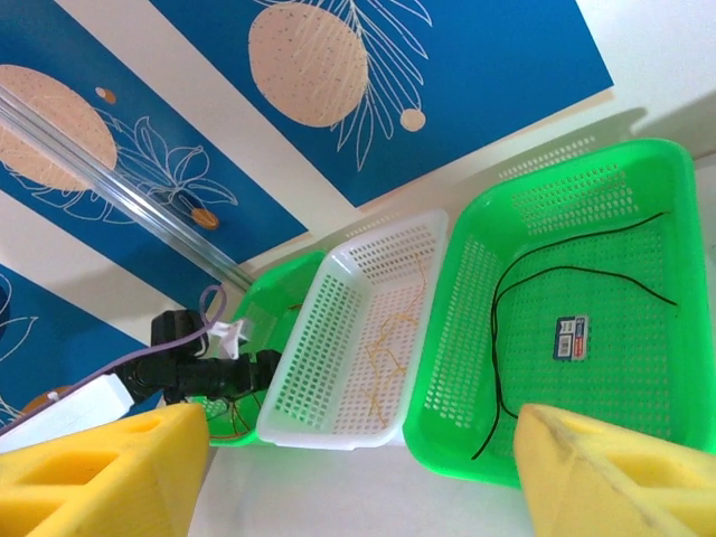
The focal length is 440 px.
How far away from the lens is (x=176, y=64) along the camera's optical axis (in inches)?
24.95

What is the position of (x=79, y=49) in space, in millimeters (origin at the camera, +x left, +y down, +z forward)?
(415, -330, 656)

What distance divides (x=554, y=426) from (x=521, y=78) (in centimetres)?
54.0

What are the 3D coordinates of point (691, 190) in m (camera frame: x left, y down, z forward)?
(-0.302, -0.070, 0.391)

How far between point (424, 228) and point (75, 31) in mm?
586

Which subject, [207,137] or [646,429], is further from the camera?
[207,137]

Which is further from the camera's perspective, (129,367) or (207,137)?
(207,137)

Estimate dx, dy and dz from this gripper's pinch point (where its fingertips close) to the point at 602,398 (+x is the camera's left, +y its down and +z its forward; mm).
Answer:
(-240, 94, 333)

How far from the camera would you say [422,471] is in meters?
0.516

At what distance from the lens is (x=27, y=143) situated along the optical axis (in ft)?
2.599

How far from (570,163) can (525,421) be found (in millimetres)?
502

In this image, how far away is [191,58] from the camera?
620 millimetres

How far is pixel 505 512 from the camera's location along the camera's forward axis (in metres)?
0.426

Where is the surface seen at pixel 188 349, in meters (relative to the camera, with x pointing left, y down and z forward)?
(0.245, 0.119, 0.643)

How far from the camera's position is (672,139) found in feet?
1.752

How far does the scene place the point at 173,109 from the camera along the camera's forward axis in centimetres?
70.0

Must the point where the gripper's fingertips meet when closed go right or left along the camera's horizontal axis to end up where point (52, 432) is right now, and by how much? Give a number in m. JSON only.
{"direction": "left", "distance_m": 0.340}

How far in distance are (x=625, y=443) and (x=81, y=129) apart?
3.092 ft

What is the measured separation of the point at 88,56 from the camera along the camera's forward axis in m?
0.661

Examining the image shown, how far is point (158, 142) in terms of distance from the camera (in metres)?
0.769

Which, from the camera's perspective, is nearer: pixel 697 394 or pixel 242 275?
pixel 697 394

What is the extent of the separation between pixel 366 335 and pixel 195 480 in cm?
64.7

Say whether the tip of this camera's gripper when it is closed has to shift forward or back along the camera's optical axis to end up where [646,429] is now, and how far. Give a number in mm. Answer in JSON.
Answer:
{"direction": "forward", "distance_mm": 293}

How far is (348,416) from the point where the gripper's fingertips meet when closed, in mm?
582

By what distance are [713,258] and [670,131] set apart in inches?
7.06

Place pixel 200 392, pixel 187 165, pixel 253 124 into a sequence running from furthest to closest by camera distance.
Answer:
1. pixel 187 165
2. pixel 253 124
3. pixel 200 392

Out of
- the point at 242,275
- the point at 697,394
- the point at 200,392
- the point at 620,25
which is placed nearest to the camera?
the point at 697,394
